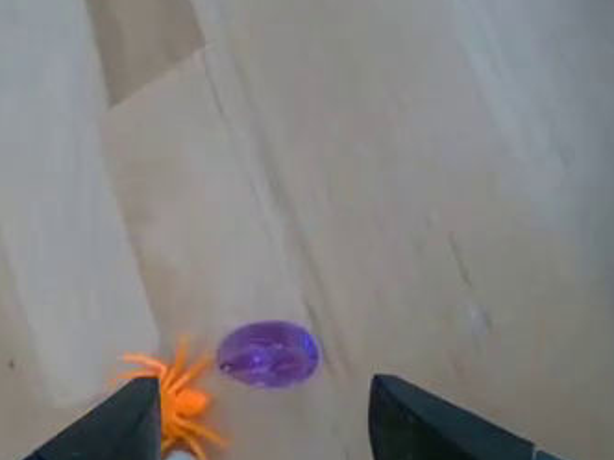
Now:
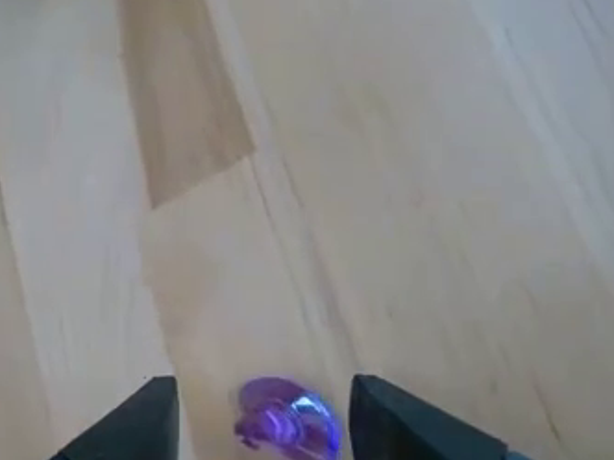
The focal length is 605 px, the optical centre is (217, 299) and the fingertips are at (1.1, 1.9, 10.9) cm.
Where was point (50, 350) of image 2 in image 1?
[20, 249]
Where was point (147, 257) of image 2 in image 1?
[108, 154]
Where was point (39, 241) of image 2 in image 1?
[3, 142]
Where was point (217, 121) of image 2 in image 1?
[167, 8]
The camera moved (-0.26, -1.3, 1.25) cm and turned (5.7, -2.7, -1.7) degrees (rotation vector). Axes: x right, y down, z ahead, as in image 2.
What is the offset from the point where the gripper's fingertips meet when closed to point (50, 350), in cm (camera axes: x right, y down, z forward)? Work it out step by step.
In image 1: (20, 249)
Lens distortion: small
Corrected for the turn = (20, 249) rotated by (-5.7, 2.7, 1.7) degrees = (52, 304)
Shift in y = 304 - 350 = -46 px
Pixels from centre = 304 - 299 = 5 px
Depth = (focal length * move down - pixels from centre * move ahead) / shift = (605 * (-1.3) - 5 * 1.25) / (-46) = (-786.5 - 6.25) / (-46) = -792.75 / (-46) = 17.2 cm
Right of the camera = (x - centre x) * depth / focal length = (50 - 217) * 17.2 / 605 = -4.7 cm
Down from the camera = (y - centre y) * depth / focal length = (350 - 299) * 17.2 / 605 = 1.4 cm
Offset = (right, down, depth) - fingertips = (-4.7, 1.4, 17.2) - (1.1, 1.9, 10.9) = (-5.8, -0.5, 6.3) cm
Between the fingers? no
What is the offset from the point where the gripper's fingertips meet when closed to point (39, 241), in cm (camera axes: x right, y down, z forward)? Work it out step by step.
In image 1: (3, 142)
Lens distortion: small
Corrected for the turn = (3, 142) rotated by (-5.7, 2.7, 1.7) degrees = (42, 201)
Shift in y = 201 - 241 = -40 px
Pixels from centre = 201 - 299 = -98 px
Depth = (focal length * move down - pixels from centre * move ahead) / shift = (605 * (-1.3) - (-98) * 1.25) / (-40) = (-786.5 - (-122.5)) / (-40) = -664 / (-40) = 16.6 cm
Right of the camera = (x - centre x) * depth / focal length = (39 - 217) * 16.6 / 605 = -4.9 cm
Down from the camera = (y - centre y) * depth / focal length = (241 - 299) * 16.6 / 605 = -1.6 cm
Offset = (right, down, depth) - fingertips = (-4.9, -1.6, 16.6) - (1.1, 1.9, 10.9) = (-6.0, -3.5, 5.7) cm
Between the fingers? no
